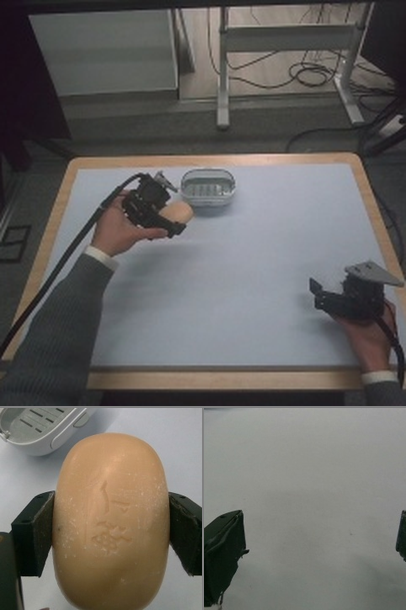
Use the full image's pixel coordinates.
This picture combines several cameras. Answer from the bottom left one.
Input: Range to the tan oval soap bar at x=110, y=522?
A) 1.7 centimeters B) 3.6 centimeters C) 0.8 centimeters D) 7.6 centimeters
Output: D)
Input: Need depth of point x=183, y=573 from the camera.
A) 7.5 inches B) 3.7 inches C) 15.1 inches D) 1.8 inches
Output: A)
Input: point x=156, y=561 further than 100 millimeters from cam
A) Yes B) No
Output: B)
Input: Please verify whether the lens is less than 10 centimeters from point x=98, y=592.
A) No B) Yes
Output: B)
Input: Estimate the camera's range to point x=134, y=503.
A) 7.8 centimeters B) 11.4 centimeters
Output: A)
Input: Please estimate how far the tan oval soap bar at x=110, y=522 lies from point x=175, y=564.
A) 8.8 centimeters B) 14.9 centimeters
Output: B)
